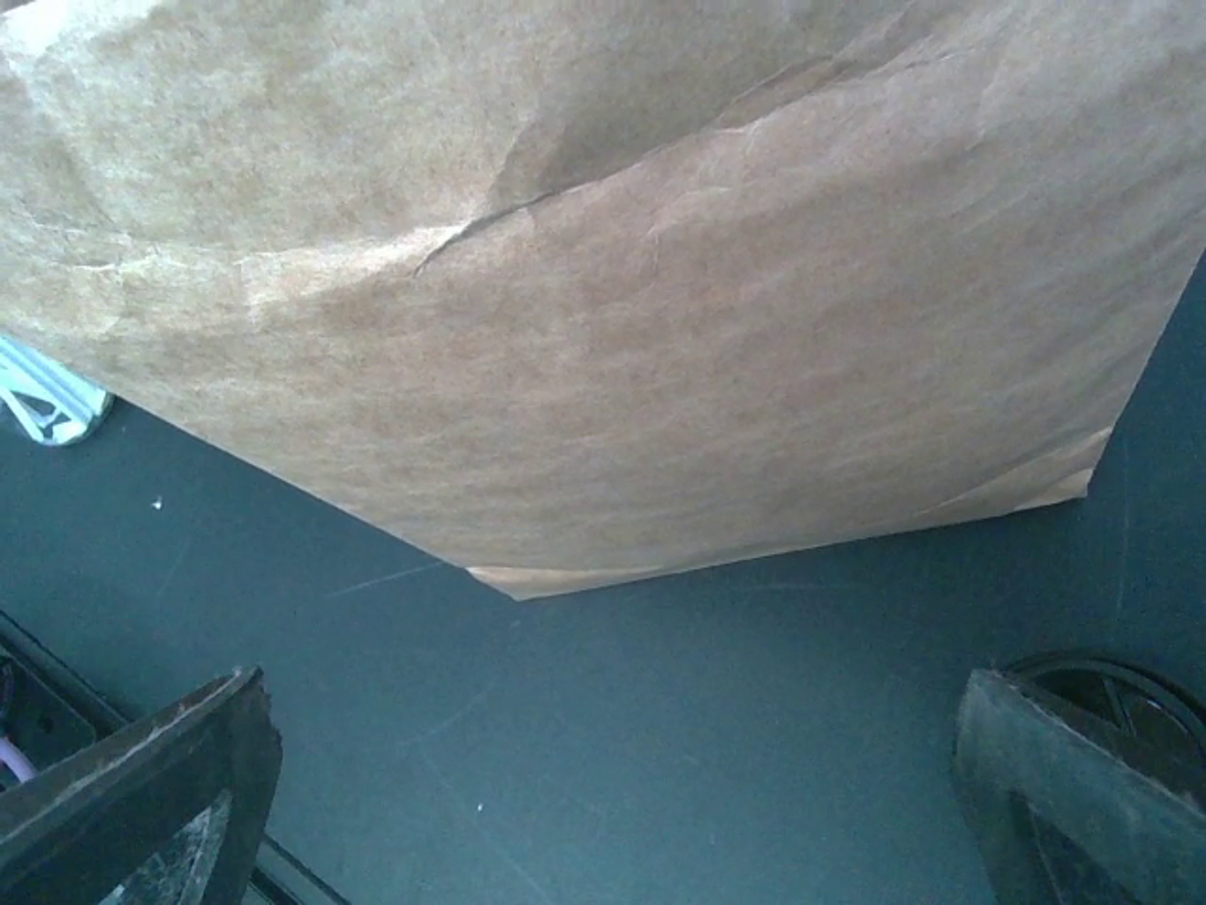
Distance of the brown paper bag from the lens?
13.4 cm
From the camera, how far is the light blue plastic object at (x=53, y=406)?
53.4 cm
